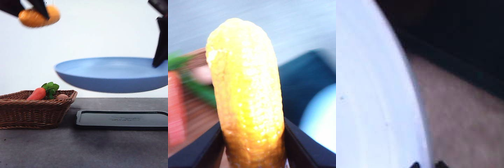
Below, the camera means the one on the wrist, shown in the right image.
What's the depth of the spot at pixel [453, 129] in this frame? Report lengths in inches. 10.1 inches
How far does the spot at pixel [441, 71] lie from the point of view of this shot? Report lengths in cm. 26.3 centimetres
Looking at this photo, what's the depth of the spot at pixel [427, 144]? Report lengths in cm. 10.8 centimetres
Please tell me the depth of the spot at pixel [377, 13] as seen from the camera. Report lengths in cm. 12.1 centimetres
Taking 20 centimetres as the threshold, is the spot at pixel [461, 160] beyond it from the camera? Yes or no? Yes
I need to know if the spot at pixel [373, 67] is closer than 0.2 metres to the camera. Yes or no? Yes
